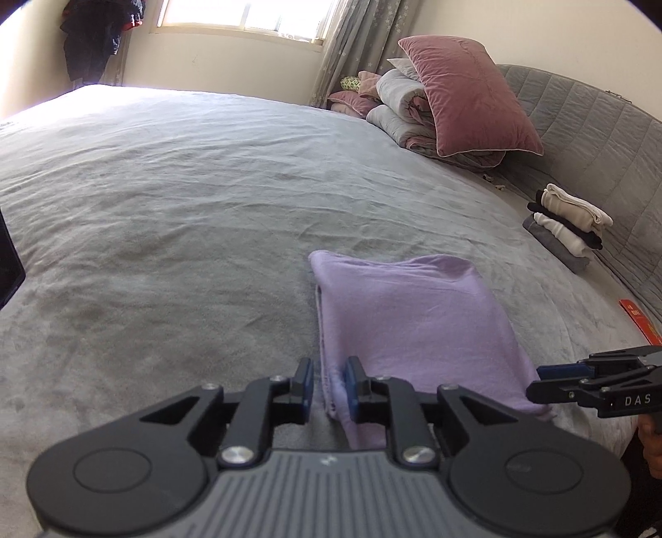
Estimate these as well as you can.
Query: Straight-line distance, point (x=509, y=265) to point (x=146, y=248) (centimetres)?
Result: 46.7cm.
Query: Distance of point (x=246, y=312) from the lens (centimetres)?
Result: 19.9cm.
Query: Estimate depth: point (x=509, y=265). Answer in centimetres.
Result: 41.6cm.
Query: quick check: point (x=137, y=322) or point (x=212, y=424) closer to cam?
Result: Point (x=212, y=424).
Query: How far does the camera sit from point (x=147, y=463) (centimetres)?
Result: 5.1cm.
